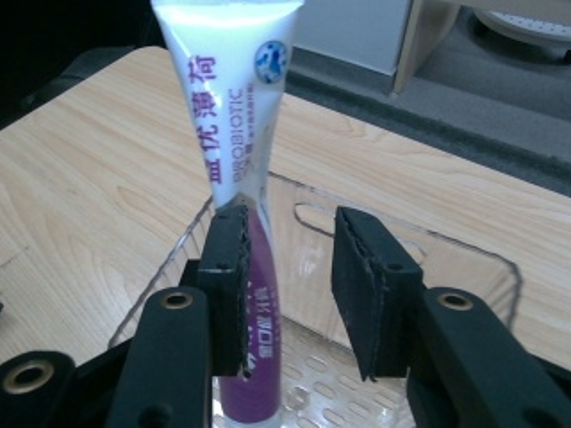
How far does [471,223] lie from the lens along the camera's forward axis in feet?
0.94

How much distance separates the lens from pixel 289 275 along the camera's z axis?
202 millimetres

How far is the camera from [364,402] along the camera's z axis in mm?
209

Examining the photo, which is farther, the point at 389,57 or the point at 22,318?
the point at 389,57

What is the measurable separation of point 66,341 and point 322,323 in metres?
0.16

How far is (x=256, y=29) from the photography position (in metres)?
0.11

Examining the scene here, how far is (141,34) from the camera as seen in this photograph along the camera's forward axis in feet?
4.31

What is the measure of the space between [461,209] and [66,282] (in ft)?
0.94

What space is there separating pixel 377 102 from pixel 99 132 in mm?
1156

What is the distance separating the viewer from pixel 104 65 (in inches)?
57.71

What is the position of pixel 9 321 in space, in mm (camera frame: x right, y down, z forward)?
(-178, 70, 237)

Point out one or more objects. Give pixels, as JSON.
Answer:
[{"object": "clear plastic basket", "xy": [416, 236]}]

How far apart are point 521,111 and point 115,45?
4.859ft

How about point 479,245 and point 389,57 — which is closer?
point 479,245

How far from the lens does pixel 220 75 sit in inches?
4.46

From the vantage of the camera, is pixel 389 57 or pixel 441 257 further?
pixel 389 57

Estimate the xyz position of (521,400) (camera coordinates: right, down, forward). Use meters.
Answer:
(0.029, 0.023, 0.050)

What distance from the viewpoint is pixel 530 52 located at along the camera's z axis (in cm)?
152.8
